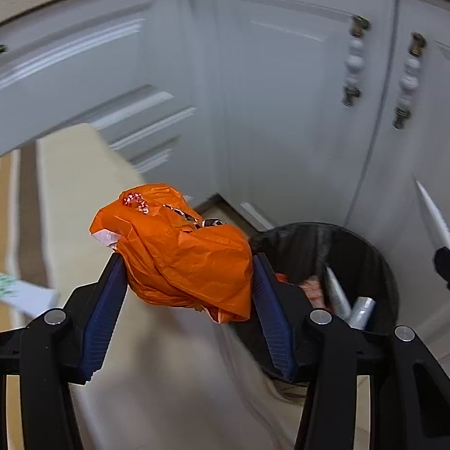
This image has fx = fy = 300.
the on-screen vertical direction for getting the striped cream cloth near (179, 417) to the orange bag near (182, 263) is up
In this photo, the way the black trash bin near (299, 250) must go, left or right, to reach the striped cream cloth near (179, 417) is left.
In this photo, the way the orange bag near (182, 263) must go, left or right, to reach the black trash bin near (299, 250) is right.
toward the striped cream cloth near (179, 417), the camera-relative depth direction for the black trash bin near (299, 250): closer
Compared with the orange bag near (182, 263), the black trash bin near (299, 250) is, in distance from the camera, farther.
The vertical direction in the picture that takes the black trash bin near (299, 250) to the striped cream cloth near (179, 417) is down.
